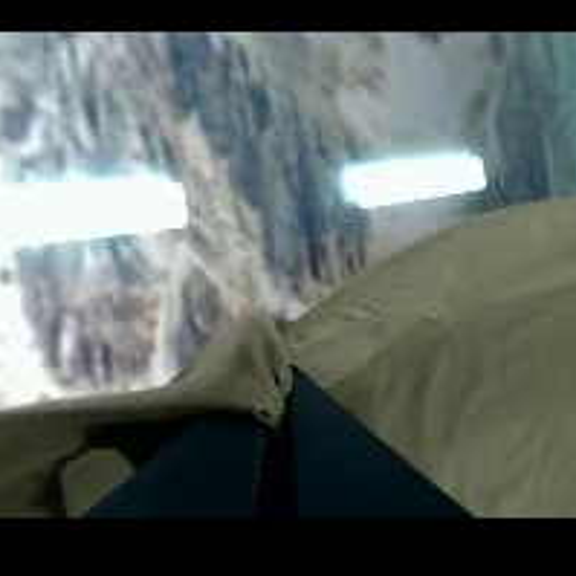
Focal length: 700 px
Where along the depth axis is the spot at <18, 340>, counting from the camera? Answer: The spot at <18, 340> sits about 0.276 metres away.
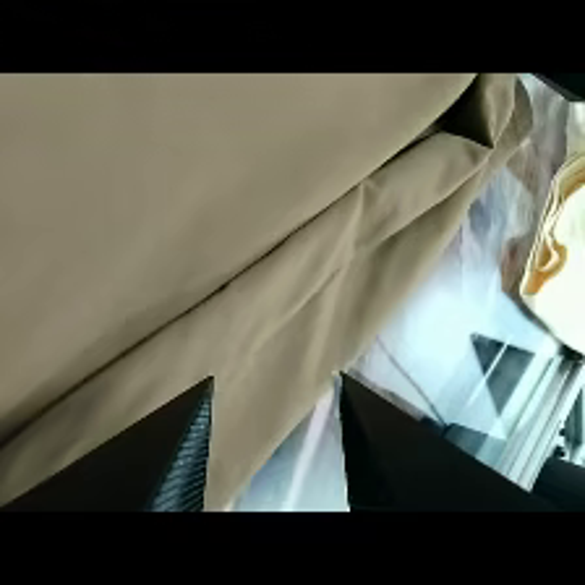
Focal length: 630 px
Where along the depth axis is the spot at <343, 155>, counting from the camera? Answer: The spot at <343, 155> sits about 0.287 metres away.
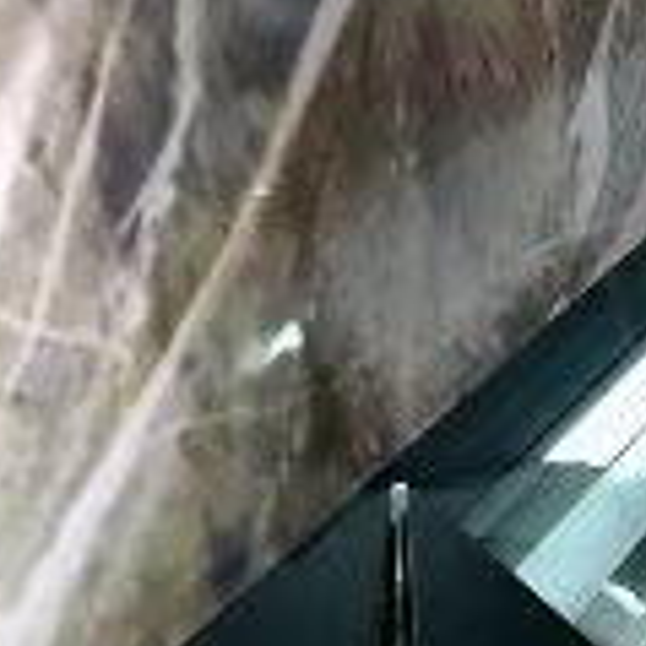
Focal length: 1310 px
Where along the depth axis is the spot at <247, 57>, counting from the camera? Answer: The spot at <247, 57> sits about 0.445 metres away.
